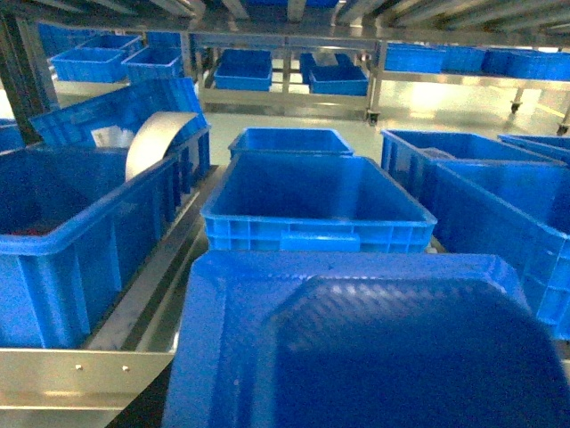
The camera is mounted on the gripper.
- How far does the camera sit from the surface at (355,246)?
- The depth is 46.5 centimetres.
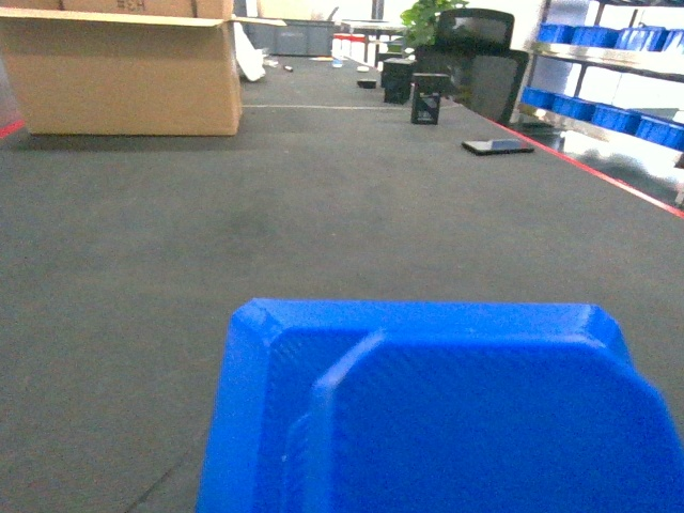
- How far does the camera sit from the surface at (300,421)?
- The depth is 8.1 centimetres.
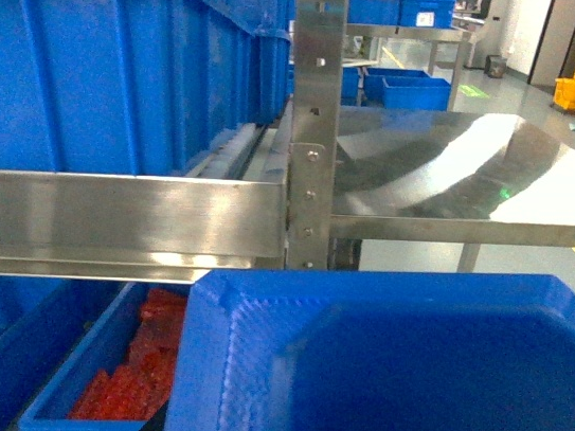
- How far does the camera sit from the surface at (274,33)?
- The depth is 77.8 centimetres.
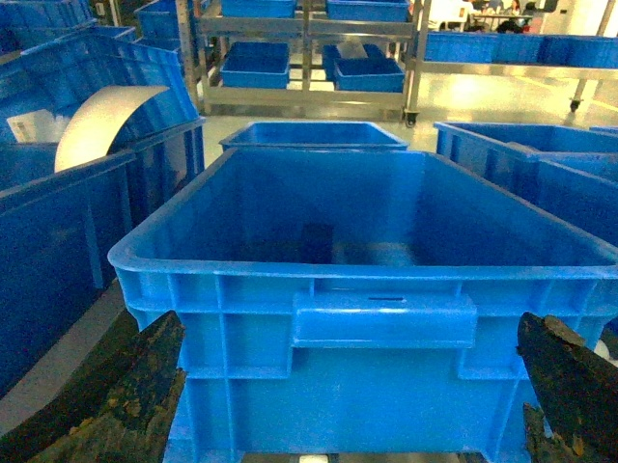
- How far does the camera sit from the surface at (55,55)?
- The depth is 56.5 centimetres.
